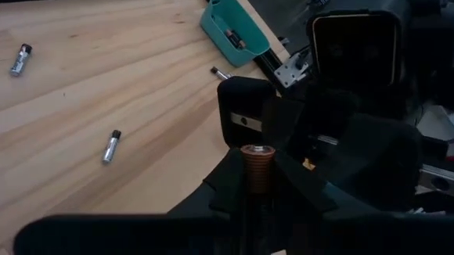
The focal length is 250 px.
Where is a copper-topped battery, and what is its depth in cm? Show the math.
Pixel: (258, 153)
Endpoints: (257, 145), (257, 193)
Span in pixels = 193 − 145 = 48 px
Actual span ≈ 1.9 cm
Depth = focal length × actual span / span in pixels = 250 × 1.9 / 48 = 9.9 cm
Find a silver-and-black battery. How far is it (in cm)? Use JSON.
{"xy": [25, 50], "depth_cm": 29.6}
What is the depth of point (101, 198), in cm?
28.4
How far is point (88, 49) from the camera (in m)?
0.357
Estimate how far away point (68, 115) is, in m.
0.302
